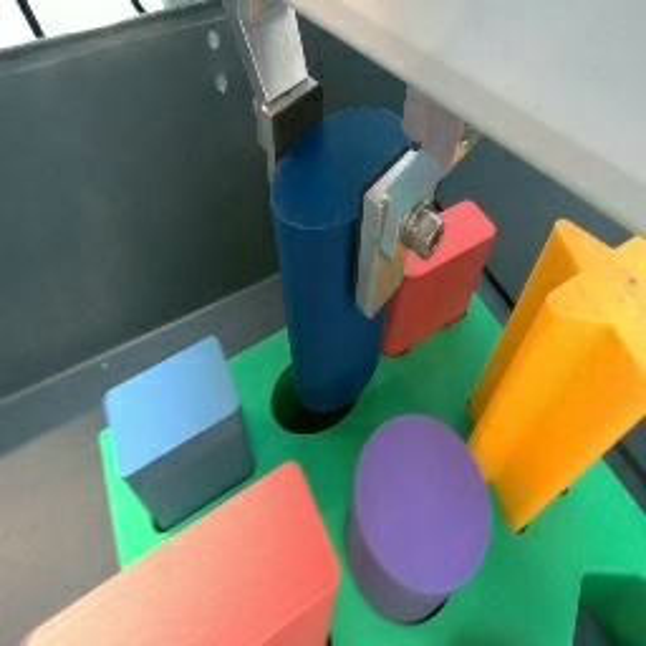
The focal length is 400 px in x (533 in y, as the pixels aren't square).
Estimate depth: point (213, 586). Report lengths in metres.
~0.08 metres
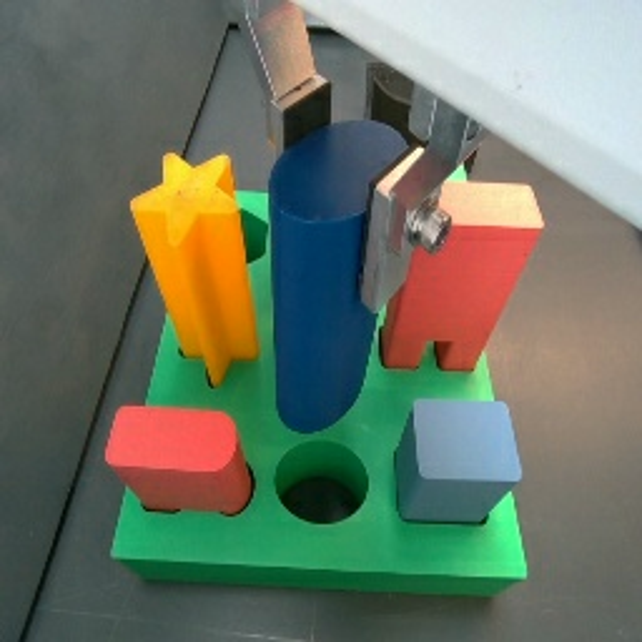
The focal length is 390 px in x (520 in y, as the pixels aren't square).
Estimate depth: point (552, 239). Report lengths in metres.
~0.40 metres
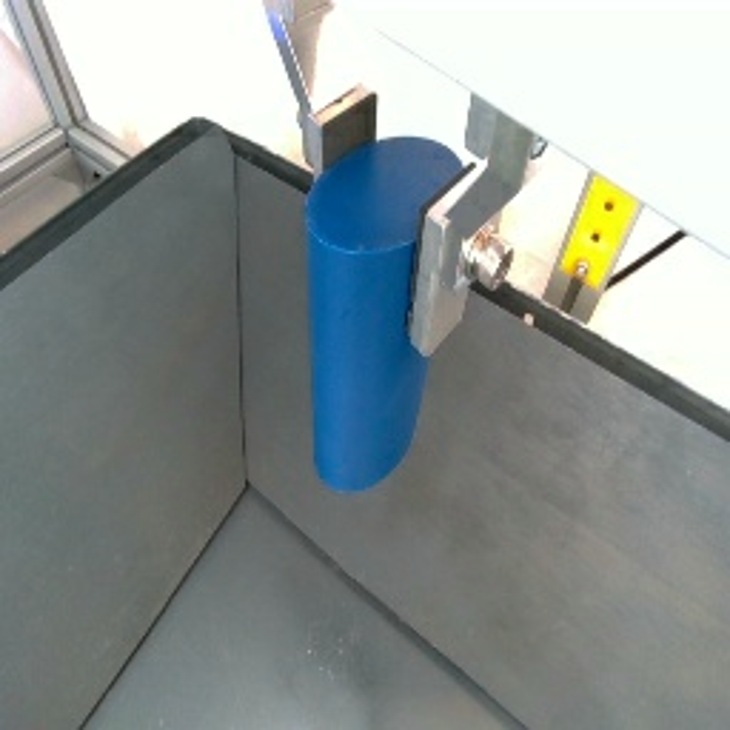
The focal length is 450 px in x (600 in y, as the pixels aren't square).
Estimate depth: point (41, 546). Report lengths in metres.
~0.30 metres
